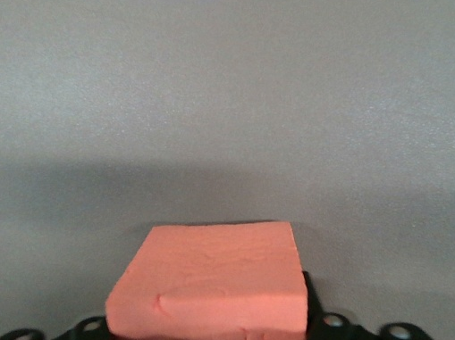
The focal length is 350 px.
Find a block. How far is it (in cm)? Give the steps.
Pixel: (208, 297)
Opposite edges: (108, 301), (307, 295)
Size in pixels = √((307 - 108)² + (301 - 295)²) = 199 px
Physical size ≈ 6.1 cm
Distance = focal length · physical size / size in pixels = 350 · 6.1 / 199 = 10.7 cm
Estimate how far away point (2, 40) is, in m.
0.180
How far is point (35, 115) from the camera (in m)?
0.178
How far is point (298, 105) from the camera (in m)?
0.166
